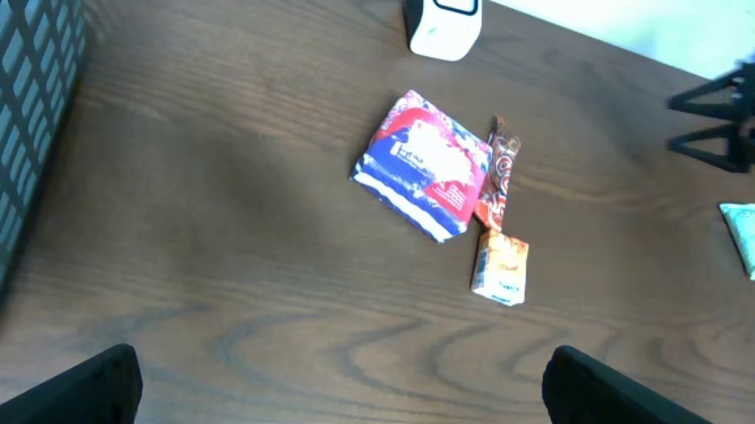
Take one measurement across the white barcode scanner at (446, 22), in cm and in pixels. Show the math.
Physical span ≈ 9.5 cm
Endpoints: (406, 22), (480, 22)
Apparent span = 480 - 406 = 74 px
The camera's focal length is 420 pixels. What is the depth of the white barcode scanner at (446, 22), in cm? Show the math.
Distance from the camera = focal length · physical span / apparent span = 420 · 9.5 / 74 = 53.9 cm
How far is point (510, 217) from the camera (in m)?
0.544
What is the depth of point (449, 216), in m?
0.460
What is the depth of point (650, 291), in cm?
59.3
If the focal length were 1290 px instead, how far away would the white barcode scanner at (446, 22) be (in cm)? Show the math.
Distance from the camera = focal length · physical span / apparent span = 1290 · 9.5 / 74 = 165.6 cm
